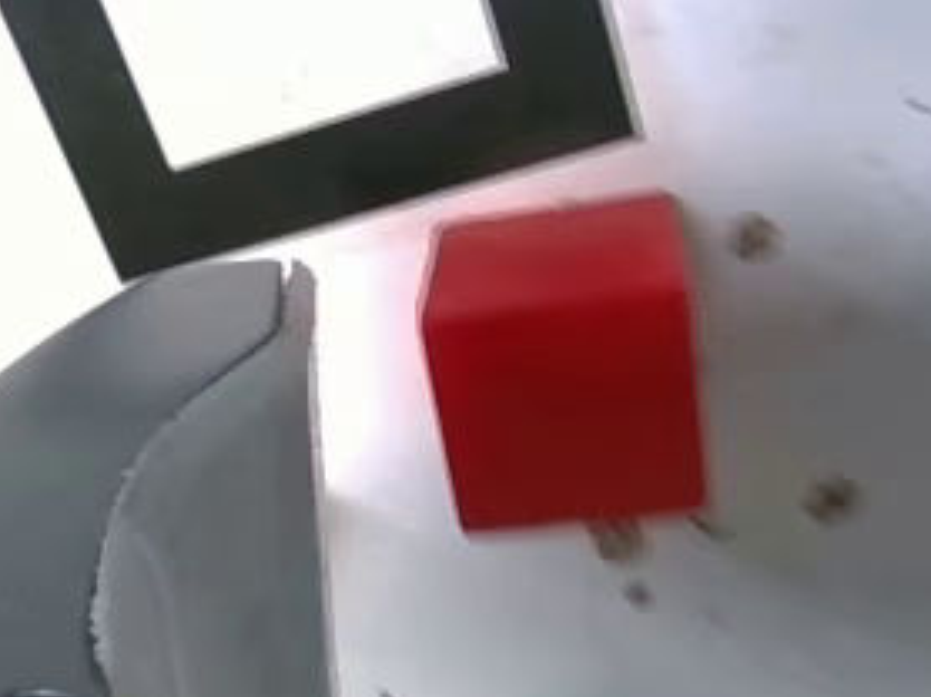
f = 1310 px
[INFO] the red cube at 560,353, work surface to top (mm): 40
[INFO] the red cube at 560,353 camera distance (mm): 195
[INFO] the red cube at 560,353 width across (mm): 40
